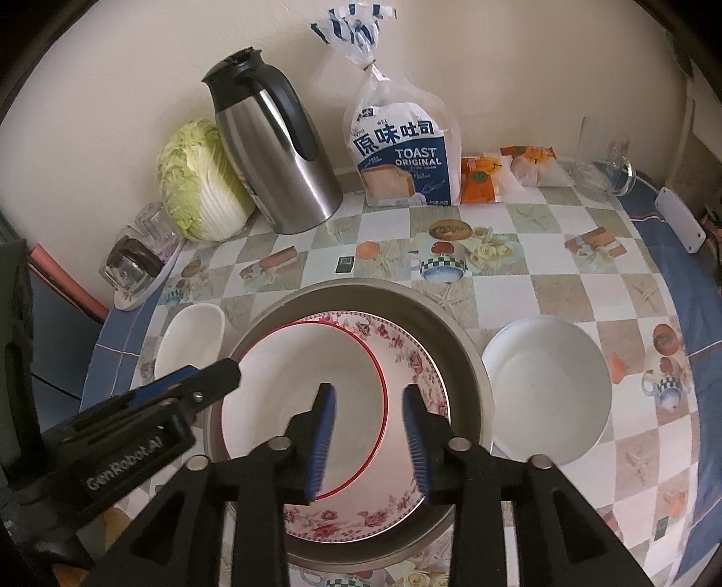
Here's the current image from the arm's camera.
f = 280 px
pixel of the wide basin	column 474, row 375
flowered plate pixel	column 420, row 361
the surface at column 470, row 341 vs the surface at column 182, row 328 nearer camera	The surface at column 470, row 341
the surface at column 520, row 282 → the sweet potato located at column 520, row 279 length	Not in view
deeper object, the surface at column 507, row 429 vs the surface at column 442, row 216	The surface at column 442, row 216
pixel of the jug	column 275, row 158
front-most of the desk located at column 555, row 289, the surface at column 339, row 182	The desk located at column 555, row 289
